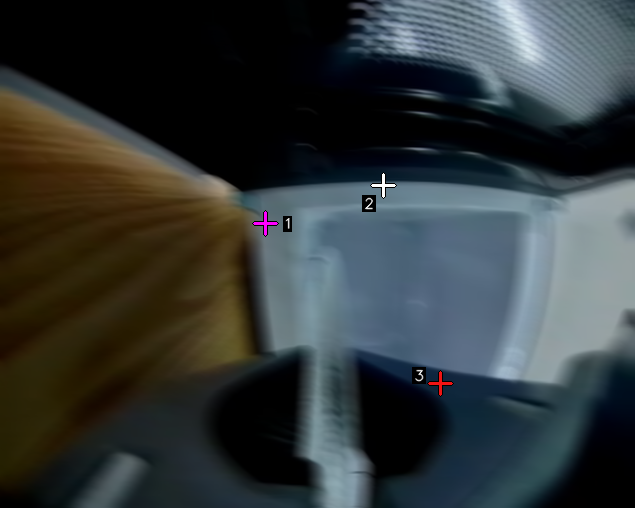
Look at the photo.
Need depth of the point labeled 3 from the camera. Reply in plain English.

Its depth is about 5.0 centimeters.

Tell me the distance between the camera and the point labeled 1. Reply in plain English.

Approximately 10.6 centimeters.

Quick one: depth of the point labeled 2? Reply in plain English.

It's roughly 10.1 centimeters from the lens.

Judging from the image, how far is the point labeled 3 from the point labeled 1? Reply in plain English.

Straight line: 11.2 centimeters.

